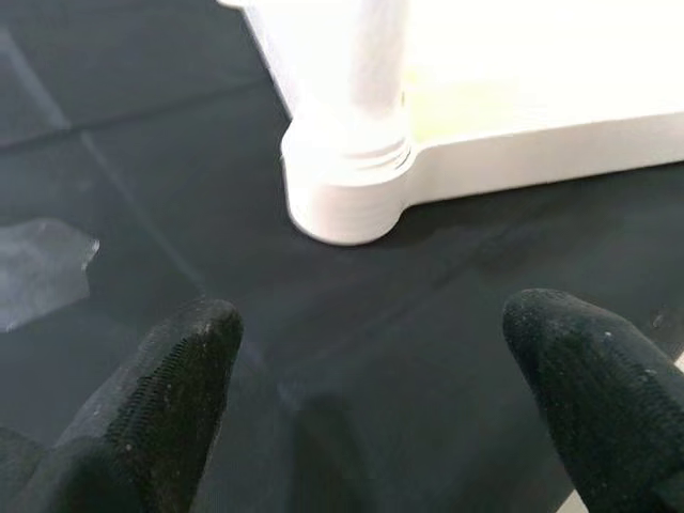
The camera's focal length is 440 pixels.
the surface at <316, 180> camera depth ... 0.173m
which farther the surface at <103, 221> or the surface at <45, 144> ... the surface at <45, 144>
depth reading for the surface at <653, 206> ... 0.240m
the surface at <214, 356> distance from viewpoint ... 0.085m
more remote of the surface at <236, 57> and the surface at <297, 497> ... the surface at <236, 57>
